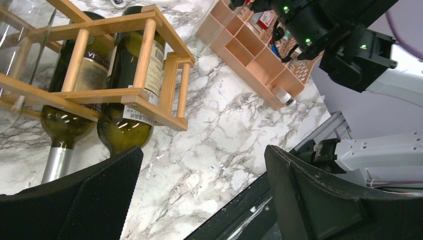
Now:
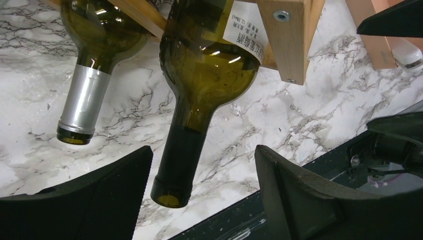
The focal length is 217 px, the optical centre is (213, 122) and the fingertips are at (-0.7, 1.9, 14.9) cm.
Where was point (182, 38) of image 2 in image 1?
[106, 120]
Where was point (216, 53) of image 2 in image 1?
[124, 124]
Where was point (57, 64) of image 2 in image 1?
[36, 153]
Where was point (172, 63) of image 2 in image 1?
[104, 135]
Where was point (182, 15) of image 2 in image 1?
[106, 109]
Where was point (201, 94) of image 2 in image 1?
[122, 147]
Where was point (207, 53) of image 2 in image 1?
[120, 125]
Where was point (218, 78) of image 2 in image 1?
[131, 136]
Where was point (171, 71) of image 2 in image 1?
[105, 140]
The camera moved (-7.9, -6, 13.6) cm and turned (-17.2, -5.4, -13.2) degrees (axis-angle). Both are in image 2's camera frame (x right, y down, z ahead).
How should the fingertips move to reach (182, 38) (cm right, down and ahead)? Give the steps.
Match in image 1: (106, 120)
Lens distortion: small
Corrected for the turn = (106, 120) rotated by (17.2, 5.4, 13.2) degrees = (135, 31)
Parallax in x = 135 - 182 = -47 px
Pixels from centre = 135 - 213 = -78 px
Depth = (focal length * move right - pixels from centre * move ahead) / parallax = (217 * (-7.9) - (-78) * 13.6) / (-47) = (-1714.3 - (-1060.8)) / (-47) = -653.5 / (-47) = 13.9 cm
Right of the camera = (x - centre x) * depth / focal length = (182 - 213) * 13.9 / 217 = -2.0 cm
Down from the camera = (y - centre y) * depth / focal length = (38 - 122) * 13.9 / 217 = -5.4 cm
From the fingertips = (right, down, depth) - fingertips = (-2.0, -5.4, 13.9) - (-0.7, 1.9, 14.9) = (-1.3, -7.3, -1.0) cm
Is that point where the fingertips would close? no
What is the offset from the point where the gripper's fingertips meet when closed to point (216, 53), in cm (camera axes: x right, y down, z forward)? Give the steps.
Match in image 1: (124, 124)
Lens distortion: small
Corrected for the turn = (124, 124) rotated by (17.2, 5.4, 13.2) degrees = (152, 40)
Parallax in x = 152 - 216 = -64 px
Pixels from centre = 152 - 213 = -61 px
Depth = (focal length * move right - pixels from centre * move ahead) / parallax = (217 * (-7.9) - (-61) * 13.6) / (-64) = (-1714.3 - (-829.6)) / (-64) = -884.7 / (-64) = 13.8 cm
Right of the camera = (x - centre x) * depth / focal length = (216 - 213) * 13.8 / 217 = 0.2 cm
Down from the camera = (y - centre y) * depth / focal length = (53 - 122) * 13.8 / 217 = -4.4 cm
From the fingertips = (right, down, depth) - fingertips = (0.2, -4.4, 13.8) - (-0.7, 1.9, 14.9) = (0.9, -6.3, -1.1) cm
Is that point where the fingertips would close? no
